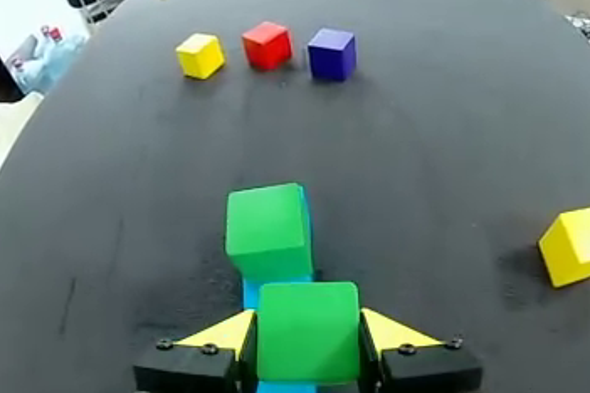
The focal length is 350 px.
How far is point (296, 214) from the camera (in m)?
0.141
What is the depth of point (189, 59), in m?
0.302
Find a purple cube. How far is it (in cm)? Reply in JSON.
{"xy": [333, 56], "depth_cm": 26.8}
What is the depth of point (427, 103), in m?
0.257
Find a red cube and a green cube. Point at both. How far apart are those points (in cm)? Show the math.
Red cube: pixel (266, 46), depth ≈ 28.7 cm
Green cube: pixel (308, 319), depth ≈ 10.0 cm
Gap in the image plane ≈ 16.1 cm
Depth gap = 28.7 − 10.0 = 18.7 cm
Total distance = √(gap in the image plane² + depth gap²) = √(16.1² + 18.7²) = 24.7 cm
